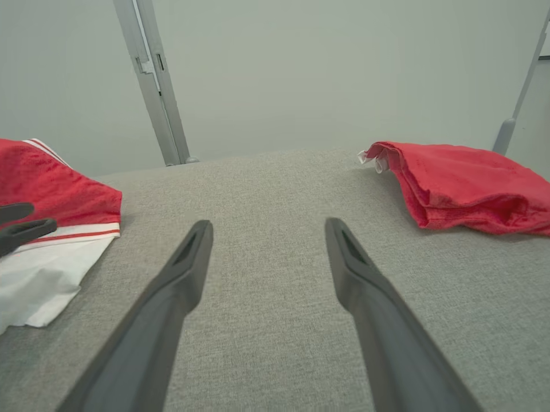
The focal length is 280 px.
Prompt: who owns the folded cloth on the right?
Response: i can't tell who owns it from a photo.

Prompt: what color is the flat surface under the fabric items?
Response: it's a grey-beige color.

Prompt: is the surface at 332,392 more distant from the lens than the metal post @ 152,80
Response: No.

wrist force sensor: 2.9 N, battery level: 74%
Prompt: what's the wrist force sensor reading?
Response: the wrist force sensor reads 2.9 N.

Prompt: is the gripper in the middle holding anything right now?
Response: no, its two fingers are open with nothing between them.

